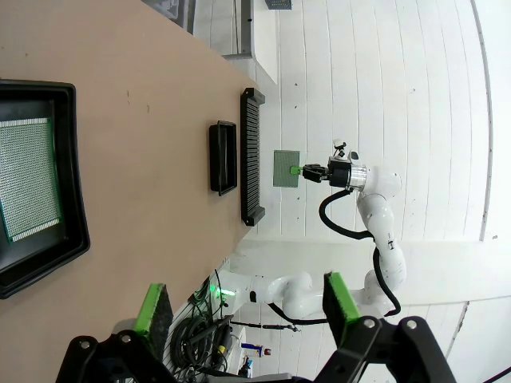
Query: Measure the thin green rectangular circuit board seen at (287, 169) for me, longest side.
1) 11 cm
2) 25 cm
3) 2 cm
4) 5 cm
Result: 1) 11 cm
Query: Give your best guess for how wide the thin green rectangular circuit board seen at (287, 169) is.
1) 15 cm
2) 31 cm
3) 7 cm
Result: 3) 7 cm
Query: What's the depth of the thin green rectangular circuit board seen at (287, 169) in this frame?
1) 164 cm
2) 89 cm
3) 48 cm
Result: 2) 89 cm
